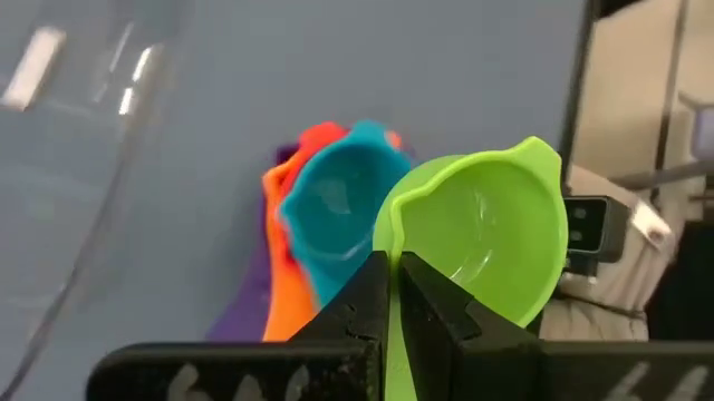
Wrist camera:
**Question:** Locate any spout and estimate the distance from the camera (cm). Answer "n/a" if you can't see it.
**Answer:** (536, 150), 12.3 centimetres

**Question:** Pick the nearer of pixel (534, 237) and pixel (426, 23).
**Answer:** Pretty sure it's pixel (534, 237).

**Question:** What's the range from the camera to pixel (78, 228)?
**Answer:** I'd say 18.1 centimetres.

